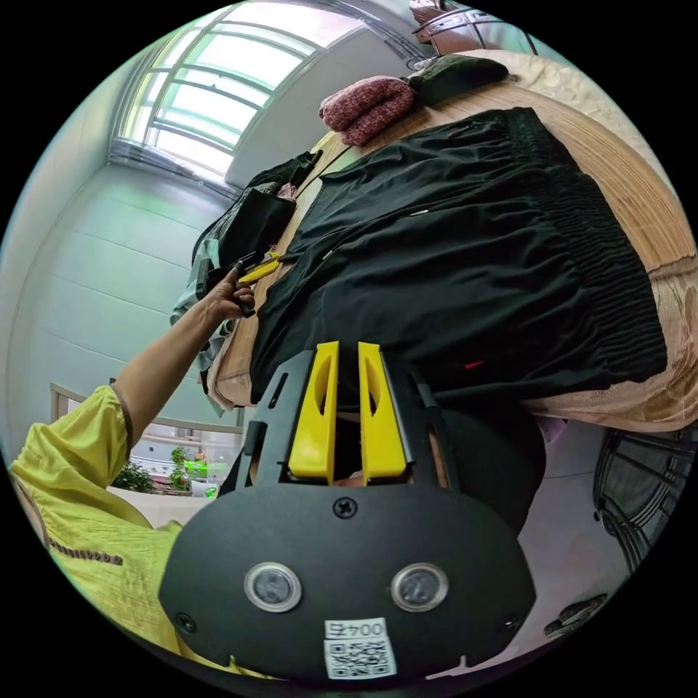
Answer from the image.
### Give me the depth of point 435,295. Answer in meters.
I'd say 0.203 meters.

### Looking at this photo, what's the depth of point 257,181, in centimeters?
98.0 centimeters from the camera.

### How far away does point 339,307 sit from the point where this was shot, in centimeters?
Around 31.5 centimeters.

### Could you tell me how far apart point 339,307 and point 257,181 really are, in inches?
Looks like 54.4 inches.

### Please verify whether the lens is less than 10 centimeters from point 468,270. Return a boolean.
False

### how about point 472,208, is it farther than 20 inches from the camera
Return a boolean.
False

